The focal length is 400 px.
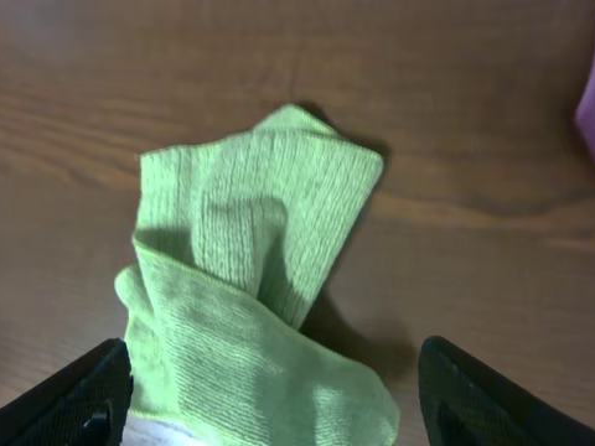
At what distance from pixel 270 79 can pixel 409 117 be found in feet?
0.34

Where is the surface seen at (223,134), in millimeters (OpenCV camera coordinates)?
(-55, -66, 296)

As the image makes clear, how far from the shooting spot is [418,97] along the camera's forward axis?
10.72 inches

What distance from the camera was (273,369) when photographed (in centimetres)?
21.3

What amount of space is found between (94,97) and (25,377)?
237 millimetres

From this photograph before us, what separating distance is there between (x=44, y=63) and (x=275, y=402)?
1.116 ft

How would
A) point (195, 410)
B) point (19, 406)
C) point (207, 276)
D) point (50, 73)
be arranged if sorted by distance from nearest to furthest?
point (19, 406)
point (195, 410)
point (207, 276)
point (50, 73)

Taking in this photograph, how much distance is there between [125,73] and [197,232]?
0.17 m

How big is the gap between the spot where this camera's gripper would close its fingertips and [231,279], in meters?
0.14

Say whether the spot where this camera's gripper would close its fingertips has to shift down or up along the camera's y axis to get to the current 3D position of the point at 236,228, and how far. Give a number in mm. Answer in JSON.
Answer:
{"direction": "up", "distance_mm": 31}

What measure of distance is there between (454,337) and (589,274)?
84mm

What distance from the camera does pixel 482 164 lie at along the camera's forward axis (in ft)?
0.86

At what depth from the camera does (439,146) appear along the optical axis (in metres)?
0.27

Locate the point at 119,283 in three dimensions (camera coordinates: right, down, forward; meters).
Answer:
(-0.124, 0.042, 0.271)

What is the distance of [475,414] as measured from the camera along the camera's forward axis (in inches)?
2.87

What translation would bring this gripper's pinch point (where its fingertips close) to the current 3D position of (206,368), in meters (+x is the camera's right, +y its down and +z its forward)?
(-0.041, 0.042, 0.113)

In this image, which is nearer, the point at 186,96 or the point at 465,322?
the point at 465,322

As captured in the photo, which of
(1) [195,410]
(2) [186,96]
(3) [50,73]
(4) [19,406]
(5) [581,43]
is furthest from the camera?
(3) [50,73]

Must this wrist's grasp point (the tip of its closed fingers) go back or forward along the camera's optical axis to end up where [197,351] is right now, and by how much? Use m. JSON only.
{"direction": "forward", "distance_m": 0.117}

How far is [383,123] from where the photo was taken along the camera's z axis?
275mm

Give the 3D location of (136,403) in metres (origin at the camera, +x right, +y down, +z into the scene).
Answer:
(-0.118, 0.133, 0.287)

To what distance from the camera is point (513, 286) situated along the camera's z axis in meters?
0.25

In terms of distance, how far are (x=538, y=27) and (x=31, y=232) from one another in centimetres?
40.2

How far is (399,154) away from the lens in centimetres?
27.1

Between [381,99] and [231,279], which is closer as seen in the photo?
[231,279]

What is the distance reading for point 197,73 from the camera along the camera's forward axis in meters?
0.30
